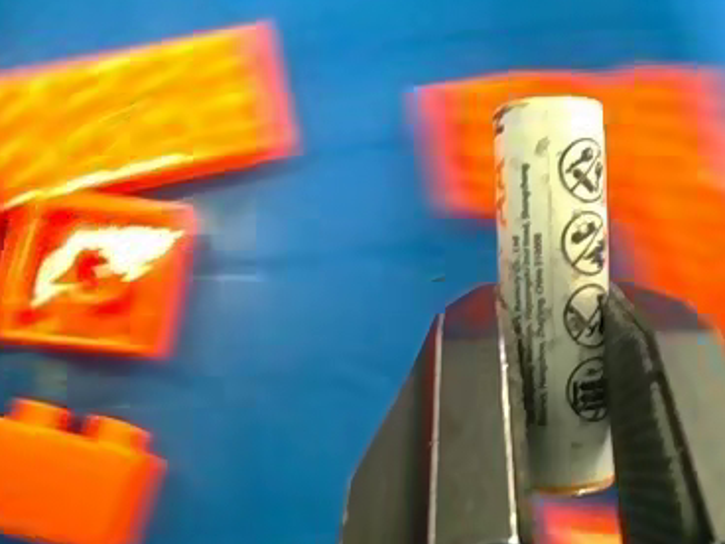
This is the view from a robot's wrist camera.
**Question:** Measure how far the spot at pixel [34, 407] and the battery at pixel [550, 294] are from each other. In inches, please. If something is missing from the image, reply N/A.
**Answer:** 4

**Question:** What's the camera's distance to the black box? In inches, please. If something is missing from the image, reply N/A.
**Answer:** N/A

